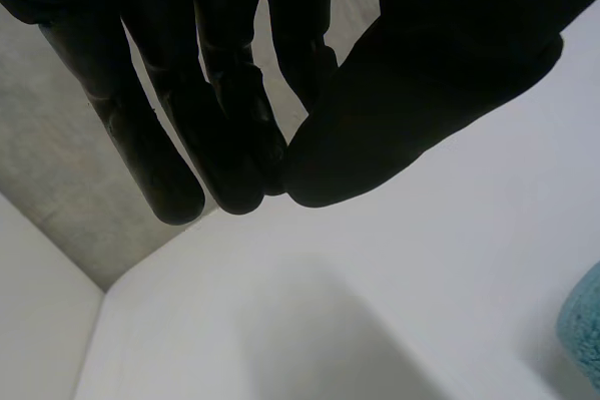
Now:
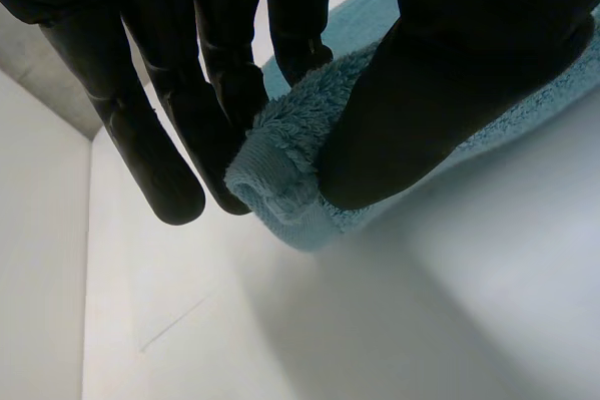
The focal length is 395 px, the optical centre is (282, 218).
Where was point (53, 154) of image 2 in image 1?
[50, 318]
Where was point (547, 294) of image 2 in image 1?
out of view
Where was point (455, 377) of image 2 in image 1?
out of view
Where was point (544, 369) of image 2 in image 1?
out of view
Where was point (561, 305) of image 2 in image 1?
out of view
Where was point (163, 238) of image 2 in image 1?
out of view
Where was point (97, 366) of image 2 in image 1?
out of view
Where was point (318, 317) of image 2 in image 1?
out of view
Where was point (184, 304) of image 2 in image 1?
out of view
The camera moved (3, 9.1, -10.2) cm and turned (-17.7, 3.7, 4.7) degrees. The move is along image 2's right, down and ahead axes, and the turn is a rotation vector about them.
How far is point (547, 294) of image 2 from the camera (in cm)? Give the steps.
In image 1: out of view, so can't triangulate
Depth ≈ 17.5 cm
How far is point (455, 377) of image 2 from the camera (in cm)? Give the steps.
In image 1: out of view, so can't triangulate
Depth ≈ 17.9 cm
